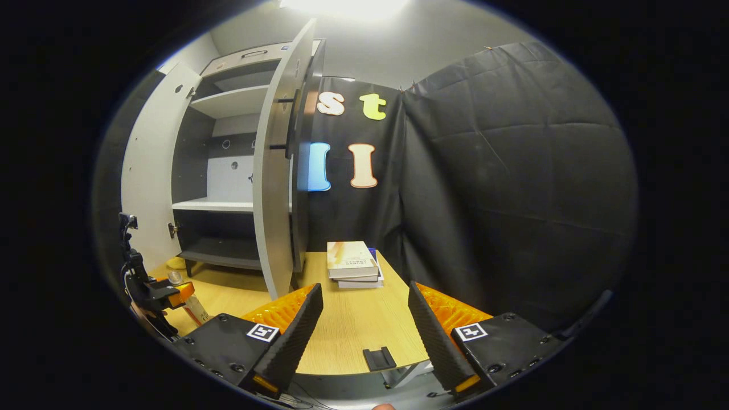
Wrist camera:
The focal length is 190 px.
is the table at (x=342, y=329) further away than 25 cm from cam
Answer yes or no.
Yes.
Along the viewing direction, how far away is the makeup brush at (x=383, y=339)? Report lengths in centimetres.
I can't tell, because I don't see any makeup brush.
